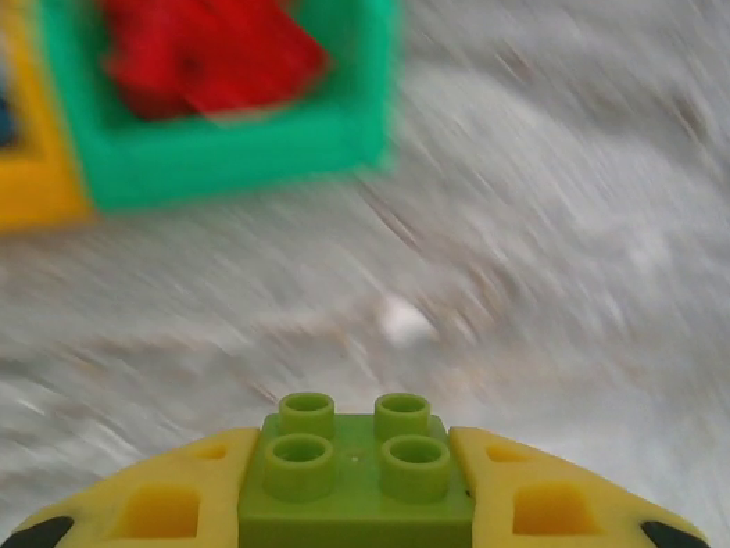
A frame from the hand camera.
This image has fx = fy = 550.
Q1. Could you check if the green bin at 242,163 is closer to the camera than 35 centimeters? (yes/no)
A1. Yes.

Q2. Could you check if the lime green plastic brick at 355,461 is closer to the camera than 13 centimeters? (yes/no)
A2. Yes.

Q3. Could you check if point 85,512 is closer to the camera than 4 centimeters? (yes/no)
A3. No.

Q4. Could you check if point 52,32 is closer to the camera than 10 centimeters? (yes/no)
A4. No.

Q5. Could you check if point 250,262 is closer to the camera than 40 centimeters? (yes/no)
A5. Yes.

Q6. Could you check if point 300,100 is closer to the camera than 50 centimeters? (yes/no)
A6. Yes.

